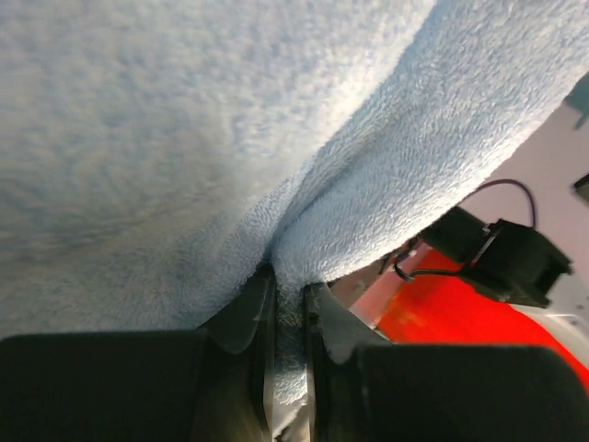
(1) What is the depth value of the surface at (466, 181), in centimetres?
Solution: 11.7 centimetres
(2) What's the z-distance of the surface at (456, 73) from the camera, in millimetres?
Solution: 110 millimetres
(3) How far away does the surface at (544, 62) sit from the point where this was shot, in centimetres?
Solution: 10.5 centimetres
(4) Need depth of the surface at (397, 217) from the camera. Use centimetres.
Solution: 12.1 centimetres
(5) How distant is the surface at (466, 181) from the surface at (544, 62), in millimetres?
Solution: 40 millimetres
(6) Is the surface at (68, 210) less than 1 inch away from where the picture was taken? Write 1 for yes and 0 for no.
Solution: 0
